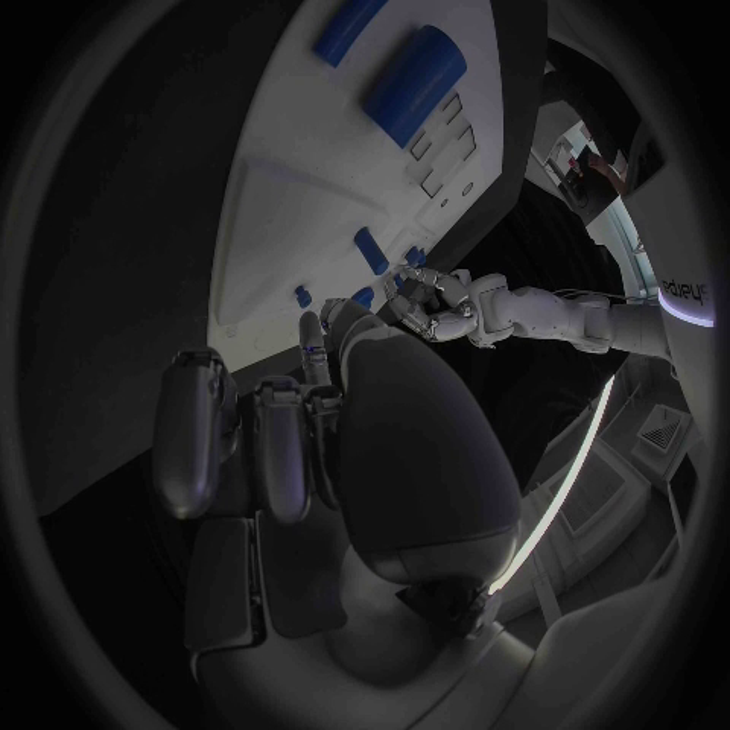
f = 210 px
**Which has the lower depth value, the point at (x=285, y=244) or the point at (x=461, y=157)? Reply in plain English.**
Looking at the point at (x=285, y=244) and the point at (x=461, y=157), what sits nearer the lens is the point at (x=285, y=244).

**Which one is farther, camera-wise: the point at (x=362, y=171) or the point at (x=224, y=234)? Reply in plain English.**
Of the point at (x=362, y=171) and the point at (x=224, y=234), the more distant from the viewpoint is the point at (x=362, y=171).

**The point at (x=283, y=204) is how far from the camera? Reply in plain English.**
Relative to the camera, the point at (x=283, y=204) sits at a depth of 10.1cm.

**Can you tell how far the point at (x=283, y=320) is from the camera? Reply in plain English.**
The range from the camera to the point at (x=283, y=320) is 23.2cm.

